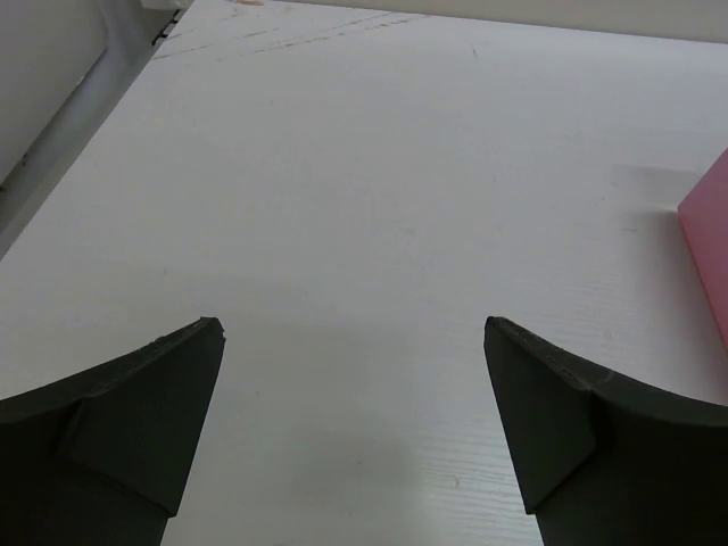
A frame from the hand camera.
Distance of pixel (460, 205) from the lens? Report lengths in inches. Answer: 12.0 in.
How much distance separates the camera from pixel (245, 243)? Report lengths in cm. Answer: 28.1 cm.
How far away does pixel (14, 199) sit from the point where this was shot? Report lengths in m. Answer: 0.370 m.
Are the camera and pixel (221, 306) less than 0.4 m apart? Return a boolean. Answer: True
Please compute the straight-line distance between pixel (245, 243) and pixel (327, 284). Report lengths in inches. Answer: 2.4 in.
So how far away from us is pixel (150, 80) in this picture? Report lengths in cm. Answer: 37.9 cm.
